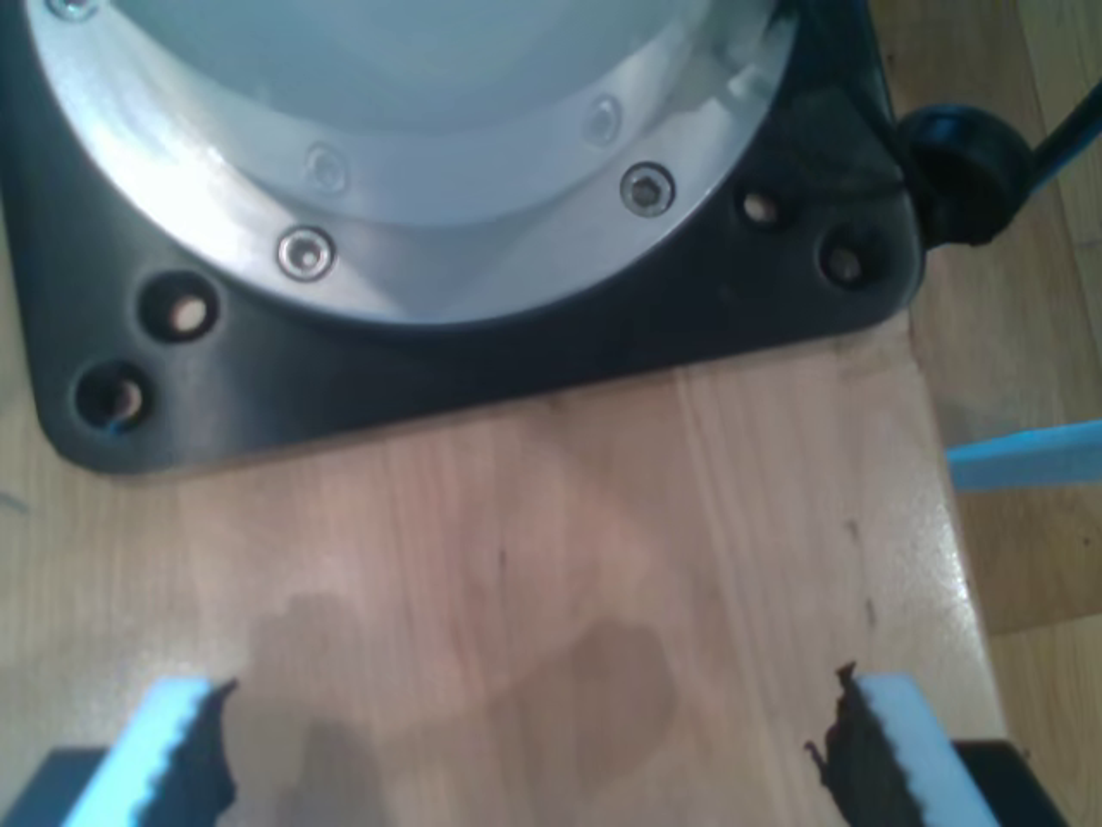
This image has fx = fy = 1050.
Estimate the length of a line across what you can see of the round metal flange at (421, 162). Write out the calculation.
Physical span ≈ 9.5 cm
Opposite edges: (97, 162), (736, 162)
Span in pixels = 736 − 97 = 639 px
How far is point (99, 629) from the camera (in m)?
0.17
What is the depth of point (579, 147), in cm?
11.2
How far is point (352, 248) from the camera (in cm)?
14.9
